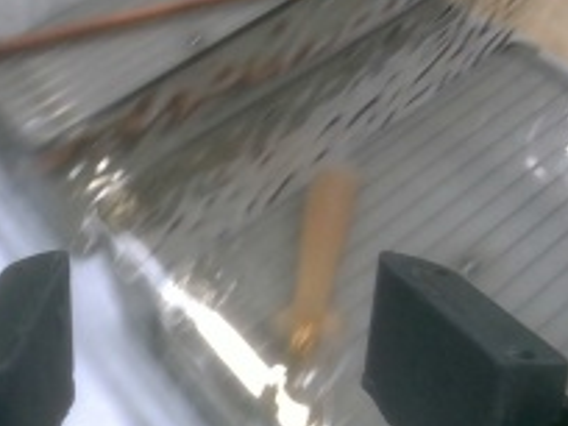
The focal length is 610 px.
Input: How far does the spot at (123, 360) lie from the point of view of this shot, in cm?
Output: ~23.3 cm
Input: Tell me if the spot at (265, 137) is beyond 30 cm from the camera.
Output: No
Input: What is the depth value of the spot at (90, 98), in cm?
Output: ~30.7 cm
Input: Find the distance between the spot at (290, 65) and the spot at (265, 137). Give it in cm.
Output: ~5.3 cm
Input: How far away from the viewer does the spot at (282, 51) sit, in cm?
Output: ~25.8 cm
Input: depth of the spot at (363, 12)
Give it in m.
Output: ~0.286 m
